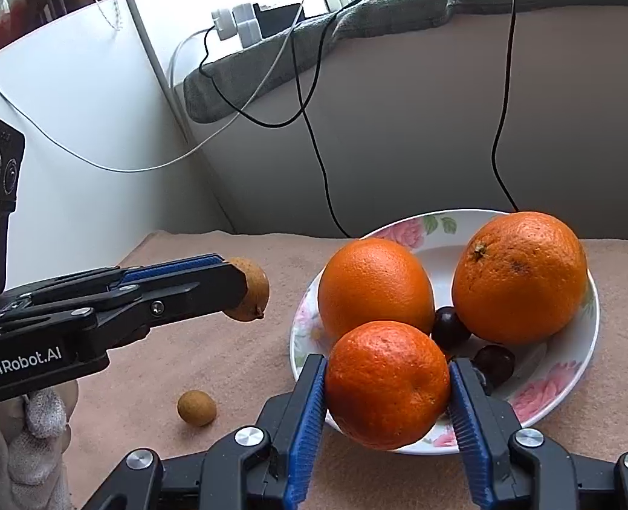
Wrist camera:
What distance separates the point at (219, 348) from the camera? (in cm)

28.7 cm.

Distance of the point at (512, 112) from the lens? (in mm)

309 mm.

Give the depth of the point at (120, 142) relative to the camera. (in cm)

50.3 cm.

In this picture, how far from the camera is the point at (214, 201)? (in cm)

66.4 cm.

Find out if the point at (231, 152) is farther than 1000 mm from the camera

No.

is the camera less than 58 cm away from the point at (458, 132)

Yes.

